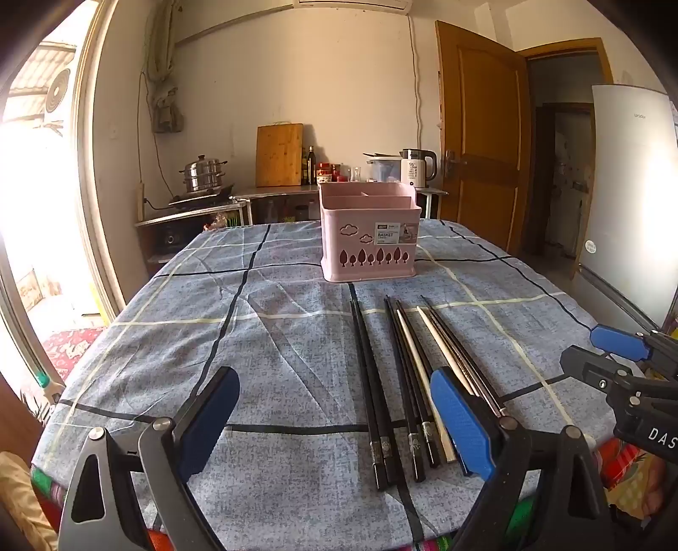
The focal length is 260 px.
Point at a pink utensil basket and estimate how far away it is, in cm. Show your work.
Position in the image: (370, 235)
Endpoints: (321, 233), (418, 230)
Span in the image = √((418 − 321)² + (233 − 230)²) = 97 px
Physical span ≈ 14.5 cm
Distance = focal length × physical span ÷ span in the image = 260 × 14.5 ÷ 97 = 38.9 cm
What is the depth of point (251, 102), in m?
1.326
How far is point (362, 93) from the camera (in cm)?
136.2
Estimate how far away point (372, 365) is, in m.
0.234
